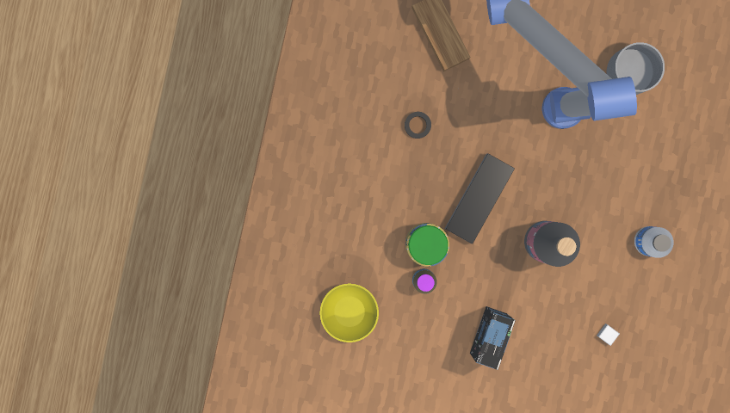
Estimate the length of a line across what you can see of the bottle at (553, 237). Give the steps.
Actual size ≈ 7.2 cm
Edge pixels: (545, 262), (559, 222)
Apparent size = sqrt((559 - 545)^2 + (262 - 222)^2) = 42 px
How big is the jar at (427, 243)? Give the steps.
Actual size ≈ 7.6 cm
Edge pixels: (427, 223), (427, 266)
Apparent size = 266 - 223 = 43 px
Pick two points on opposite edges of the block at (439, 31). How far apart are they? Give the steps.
Actual size ≈ 5.4 cm
Edge pixels: (427, 38), (454, 25)
Apparent size = sqrt((454 - 427)^2 + (38 - 25)^2) = 30 px
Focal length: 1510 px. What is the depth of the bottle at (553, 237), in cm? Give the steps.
Distance from the camera = focal length * actual size / apparent size = 1510 * 7.2 / 42 = 258.9 cm
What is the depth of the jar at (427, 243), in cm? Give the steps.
Distance from the camera = focal length * actual size / apparent size = 1510 * 7.6 / 43 = 266.9 cm
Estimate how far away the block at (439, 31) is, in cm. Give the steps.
Distance from the camera = focal length * actual size / apparent size = 1510 * 5.4 / 30 = 271.8 cm
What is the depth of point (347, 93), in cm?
276.0
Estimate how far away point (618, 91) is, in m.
2.19
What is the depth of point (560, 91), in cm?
263.7
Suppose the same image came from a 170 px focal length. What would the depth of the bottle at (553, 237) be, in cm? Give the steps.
Distance from the camera = focal length * actual size / apparent size = 170 * 7.2 / 42 = 29.1 cm
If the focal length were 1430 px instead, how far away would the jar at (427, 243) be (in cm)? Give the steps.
Distance from the camera = focal length * actual size / apparent size = 1430 * 7.6 / 43 = 252.7 cm
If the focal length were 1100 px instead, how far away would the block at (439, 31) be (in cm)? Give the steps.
Distance from the camera = focal length * actual size / apparent size = 1100 * 5.4 / 30 = 198.0 cm
